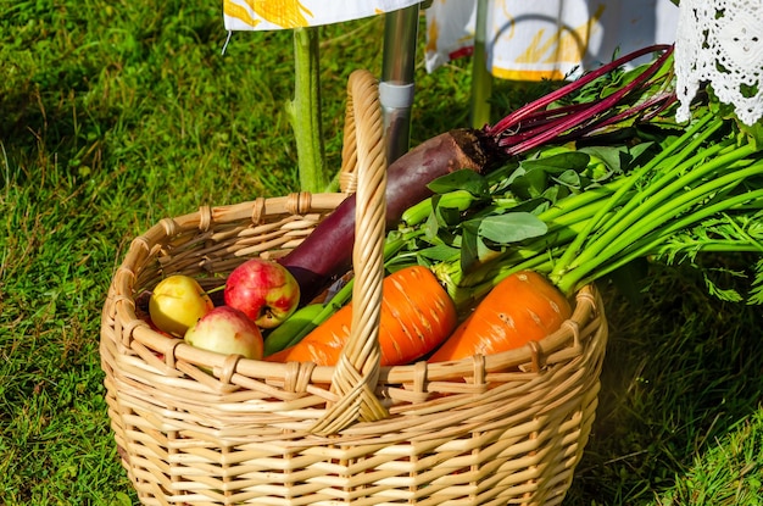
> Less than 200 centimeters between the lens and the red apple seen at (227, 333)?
Yes
